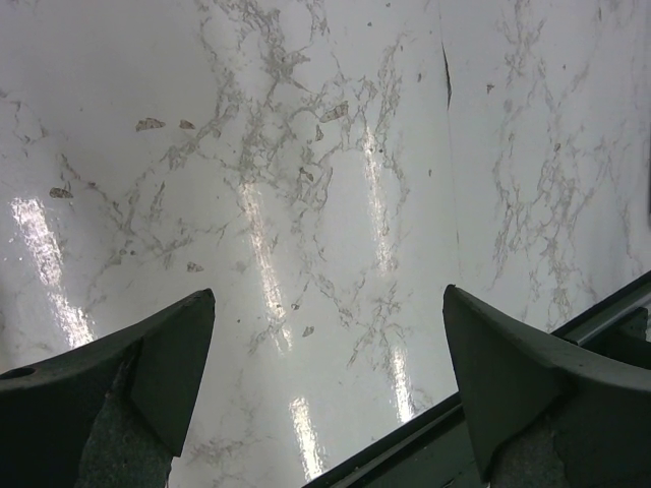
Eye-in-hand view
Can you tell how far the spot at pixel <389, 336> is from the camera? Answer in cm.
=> The camera is 35.9 cm from the spot at pixel <389, 336>.
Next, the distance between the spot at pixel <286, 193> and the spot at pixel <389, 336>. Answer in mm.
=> Estimated: 163 mm.
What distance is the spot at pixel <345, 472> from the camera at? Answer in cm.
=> I'd estimate 36.4 cm.
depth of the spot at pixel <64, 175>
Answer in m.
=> It's about 0.217 m away.
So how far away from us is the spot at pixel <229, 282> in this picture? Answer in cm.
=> I'd say 27.5 cm.
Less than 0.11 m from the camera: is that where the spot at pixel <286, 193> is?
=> no
